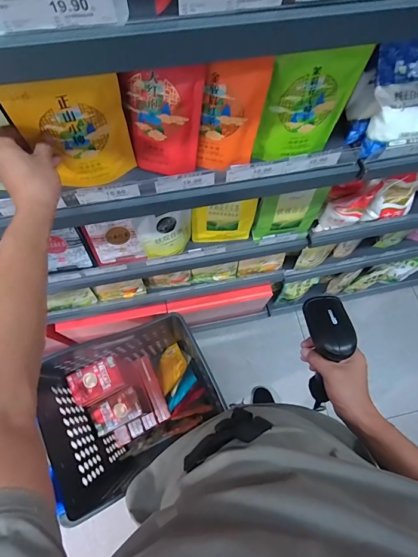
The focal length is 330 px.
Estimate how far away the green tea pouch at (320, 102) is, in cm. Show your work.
Edges: (252, 160), (374, 44)
Actual span ≈ 25.7 cm
Span in pixels = sqrt((374 - 252)^2 + (160 - 44)^2) = 168 px
Distance = focal length * actual span / span in pixels = 330 * 25.7 / 168 = 50.5 cm
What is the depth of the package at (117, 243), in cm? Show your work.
Edges: (80, 227), (145, 257)
Actual span ≈ 16.6 cm
Span in pixels = sqrt((145 - 80)^2 + (257 - 227)^2) = 72 px
Distance = focal length * actual span / span in pixels = 330 * 16.6 / 72 = 76.1 cm
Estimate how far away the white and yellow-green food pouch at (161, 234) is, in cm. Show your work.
Edges: (137, 239), (191, 230)
Actual span ≈ 12.5 cm
Span in pixels = sqrt((191 - 137)^2 + (239 - 230)^2) = 55 px
Distance = focal length * actual span / span in pixels = 330 * 12.5 / 55 = 75.0 cm
